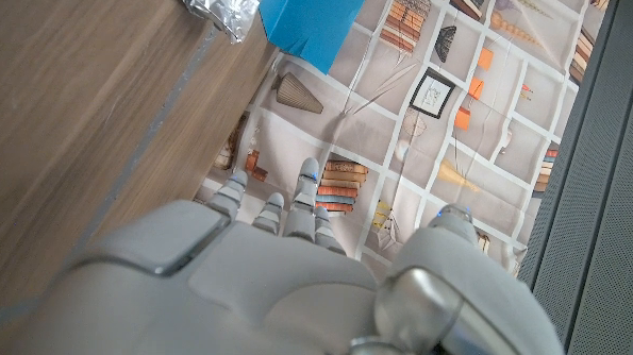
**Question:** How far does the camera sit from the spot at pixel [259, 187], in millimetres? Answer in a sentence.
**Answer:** The spot at pixel [259, 187] is at a depth of 563 mm.

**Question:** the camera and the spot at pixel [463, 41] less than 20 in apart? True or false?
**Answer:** False.

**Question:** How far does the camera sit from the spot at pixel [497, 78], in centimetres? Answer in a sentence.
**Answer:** In this image, the depth of the spot at pixel [497, 78] is roughly 69.3 cm.

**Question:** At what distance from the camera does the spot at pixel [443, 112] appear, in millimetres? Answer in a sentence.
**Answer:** The estimated depth of the spot at pixel [443, 112] from the camera is 660 mm.

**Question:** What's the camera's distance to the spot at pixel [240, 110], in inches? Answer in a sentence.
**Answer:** The camera sees the spot at pixel [240, 110] at a depth of 21.2 in.

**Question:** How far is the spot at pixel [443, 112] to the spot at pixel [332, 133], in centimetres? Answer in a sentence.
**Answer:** The real-world distance between the spot at pixel [443, 112] and the spot at pixel [332, 133] is approximately 32.7 cm.

